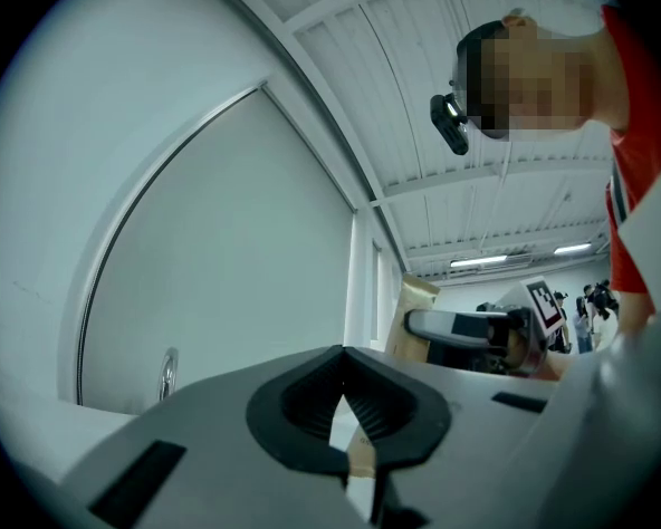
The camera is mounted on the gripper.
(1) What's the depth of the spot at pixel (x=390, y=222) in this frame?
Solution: 7.3 ft.
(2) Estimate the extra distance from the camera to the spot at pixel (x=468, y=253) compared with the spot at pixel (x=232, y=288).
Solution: 6.8 ft.
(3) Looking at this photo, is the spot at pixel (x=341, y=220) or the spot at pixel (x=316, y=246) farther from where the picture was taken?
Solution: The spot at pixel (x=341, y=220).
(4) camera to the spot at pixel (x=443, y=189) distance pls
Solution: 5.2 ft.
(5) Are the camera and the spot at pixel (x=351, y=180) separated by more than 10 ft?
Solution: Nope.
